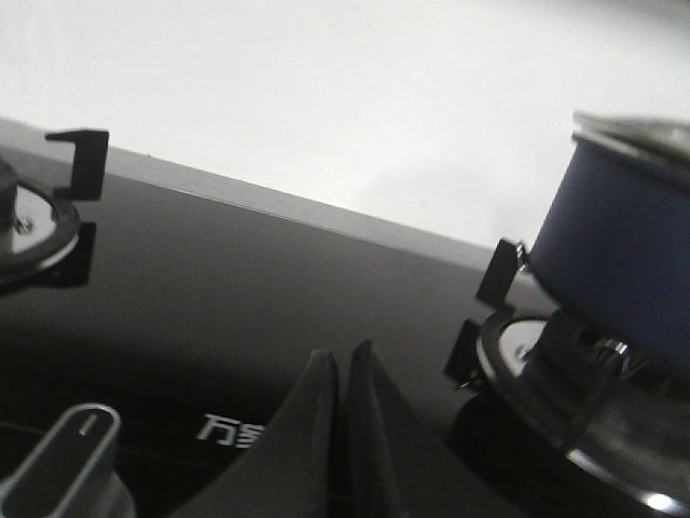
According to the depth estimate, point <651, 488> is 252 mm from the camera.
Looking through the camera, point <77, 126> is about 527 mm away.
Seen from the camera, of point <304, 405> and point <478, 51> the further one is point <478, 51>.
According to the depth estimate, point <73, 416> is 150 mm from the camera.
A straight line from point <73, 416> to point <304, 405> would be 97 mm long.
